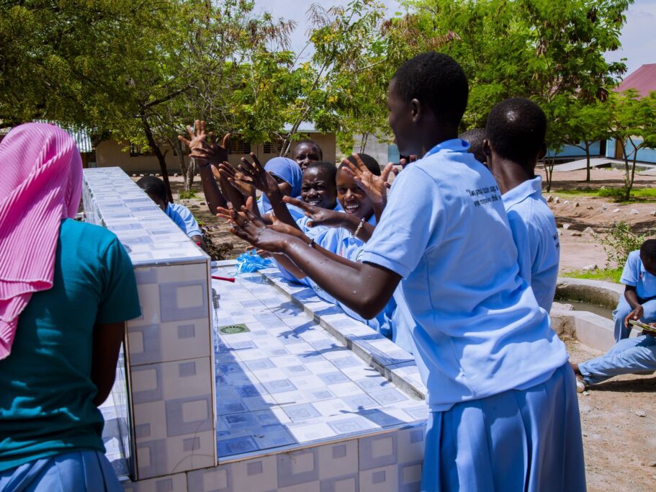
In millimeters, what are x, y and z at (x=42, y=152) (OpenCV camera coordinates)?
(-654, -214, 1494)

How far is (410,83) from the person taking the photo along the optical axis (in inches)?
72.0

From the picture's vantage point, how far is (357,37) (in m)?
11.5

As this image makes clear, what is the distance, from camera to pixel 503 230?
183 centimetres

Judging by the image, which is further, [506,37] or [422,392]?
[506,37]

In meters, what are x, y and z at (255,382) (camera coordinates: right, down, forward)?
(-0.28, 0.52, 2.49)

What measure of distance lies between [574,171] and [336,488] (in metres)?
31.0

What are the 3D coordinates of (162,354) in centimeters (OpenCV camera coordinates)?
(-44, 29, 173)

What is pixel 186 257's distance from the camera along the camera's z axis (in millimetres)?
1704

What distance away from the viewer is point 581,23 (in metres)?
15.2

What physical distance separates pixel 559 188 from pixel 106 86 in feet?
58.4

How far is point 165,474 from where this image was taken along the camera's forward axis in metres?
1.82

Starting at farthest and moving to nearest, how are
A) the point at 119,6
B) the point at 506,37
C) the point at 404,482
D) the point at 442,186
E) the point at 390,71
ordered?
the point at 506,37, the point at 390,71, the point at 119,6, the point at 404,482, the point at 442,186

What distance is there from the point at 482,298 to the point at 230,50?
15.4 m

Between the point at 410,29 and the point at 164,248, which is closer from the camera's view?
the point at 164,248

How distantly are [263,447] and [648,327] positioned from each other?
417 cm

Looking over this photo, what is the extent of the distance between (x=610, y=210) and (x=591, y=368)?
1327 cm

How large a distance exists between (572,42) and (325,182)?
44.7ft

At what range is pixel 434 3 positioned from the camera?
17.5 metres

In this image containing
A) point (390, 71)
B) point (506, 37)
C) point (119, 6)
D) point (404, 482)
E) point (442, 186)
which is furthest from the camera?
point (506, 37)

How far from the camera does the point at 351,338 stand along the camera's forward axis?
2906 mm

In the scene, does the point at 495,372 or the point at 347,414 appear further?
the point at 347,414

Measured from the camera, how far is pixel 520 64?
1570cm
